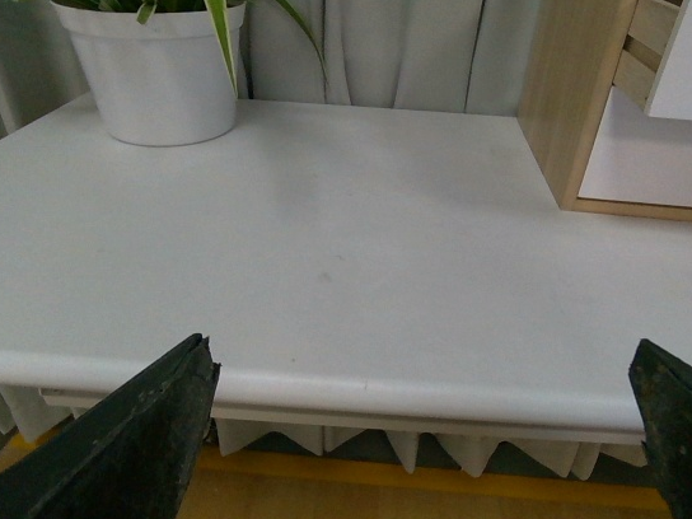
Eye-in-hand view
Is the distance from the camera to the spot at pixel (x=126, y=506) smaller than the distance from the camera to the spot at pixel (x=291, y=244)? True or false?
True.

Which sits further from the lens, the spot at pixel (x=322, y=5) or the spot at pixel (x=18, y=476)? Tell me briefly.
It would be the spot at pixel (x=322, y=5).

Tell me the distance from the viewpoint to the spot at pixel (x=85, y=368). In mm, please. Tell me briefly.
294 mm, roughly.

